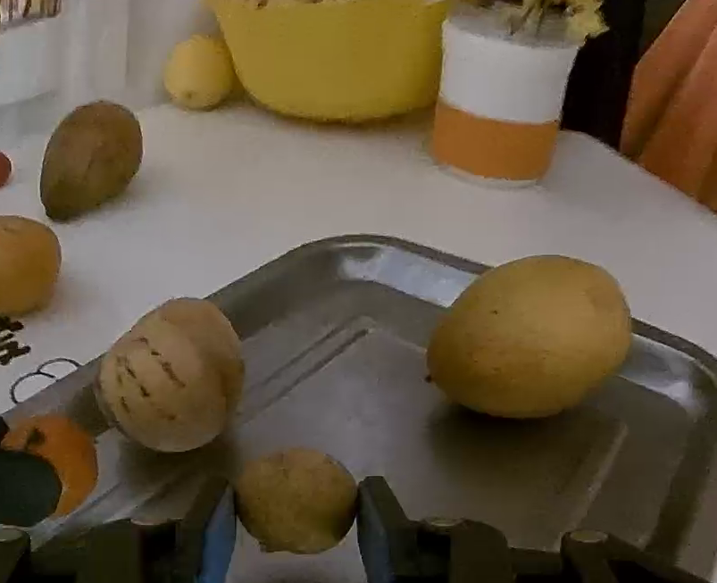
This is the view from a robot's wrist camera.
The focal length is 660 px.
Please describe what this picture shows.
A gripper holds a small round brownish-yellow item over a metal tray on a white tabletop, with various fruits and containers around it.
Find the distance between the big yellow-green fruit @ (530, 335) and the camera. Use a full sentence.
The distance between the lens and the big yellow-green fruit @ (530, 335) is 0.198 m.
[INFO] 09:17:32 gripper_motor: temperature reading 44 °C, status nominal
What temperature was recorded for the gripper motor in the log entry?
The recorded gripper motor temperature was 44 °C.
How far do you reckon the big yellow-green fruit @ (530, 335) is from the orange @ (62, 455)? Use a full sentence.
The distance from the big yellow-green fruit @ (530, 335) to the orange @ (62, 455) is 0.138 m.
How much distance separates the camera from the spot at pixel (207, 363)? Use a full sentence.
From the viewpoint of this photo, the spot at pixel (207, 363) is 0.185 m away.
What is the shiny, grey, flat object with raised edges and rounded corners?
A metal tray
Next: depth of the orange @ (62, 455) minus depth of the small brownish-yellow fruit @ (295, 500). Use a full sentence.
The orange @ (62, 455) sits deeper in the scene than the small brownish-yellow fruit @ (295, 500), by 0.029 m.
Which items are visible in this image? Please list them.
Fruits, metal tray, yellow container, white-and-orange container, gripper
